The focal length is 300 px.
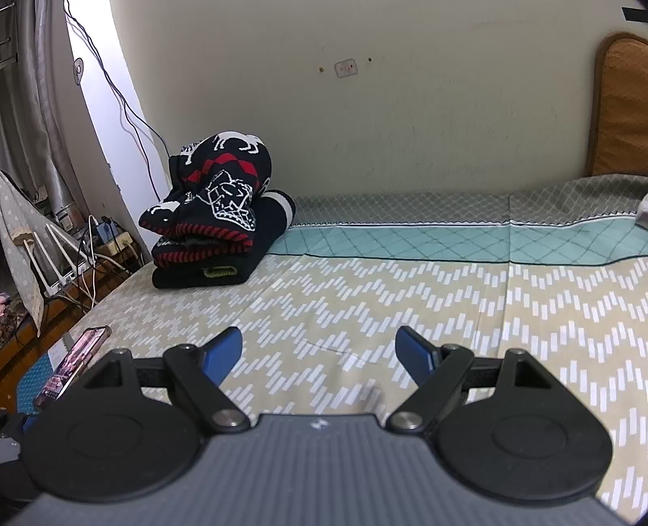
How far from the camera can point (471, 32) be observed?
348 mm

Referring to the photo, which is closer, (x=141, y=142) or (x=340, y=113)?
(x=340, y=113)

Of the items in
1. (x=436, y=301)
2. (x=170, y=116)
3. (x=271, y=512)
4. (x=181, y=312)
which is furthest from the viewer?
(x=170, y=116)

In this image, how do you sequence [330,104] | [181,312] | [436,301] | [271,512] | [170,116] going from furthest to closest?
[170,116], [330,104], [181,312], [436,301], [271,512]

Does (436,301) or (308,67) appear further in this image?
(308,67)

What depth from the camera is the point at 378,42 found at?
17.10 inches

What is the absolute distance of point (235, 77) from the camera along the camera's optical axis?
60.4cm

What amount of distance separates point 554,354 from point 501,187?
392mm

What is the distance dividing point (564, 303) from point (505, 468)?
24.8cm

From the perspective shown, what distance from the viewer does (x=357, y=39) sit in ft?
1.468

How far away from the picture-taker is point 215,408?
62mm

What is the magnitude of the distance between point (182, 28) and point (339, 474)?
932 mm

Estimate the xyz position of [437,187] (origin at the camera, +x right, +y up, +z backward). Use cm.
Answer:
(22.5, 13.9, -52.7)

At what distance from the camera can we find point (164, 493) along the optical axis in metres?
0.036

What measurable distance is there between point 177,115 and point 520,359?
941 millimetres

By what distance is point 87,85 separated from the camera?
644mm

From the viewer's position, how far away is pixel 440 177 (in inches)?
20.47

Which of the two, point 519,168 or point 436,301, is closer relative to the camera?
point 436,301

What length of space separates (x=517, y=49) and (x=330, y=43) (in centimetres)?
34.8

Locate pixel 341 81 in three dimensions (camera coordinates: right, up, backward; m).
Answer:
(0.046, 0.346, -0.510)

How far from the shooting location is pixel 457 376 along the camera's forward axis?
76 mm

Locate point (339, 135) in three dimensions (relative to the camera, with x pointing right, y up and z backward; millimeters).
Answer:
(44, 255, -574)

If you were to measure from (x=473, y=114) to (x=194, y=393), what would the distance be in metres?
0.550
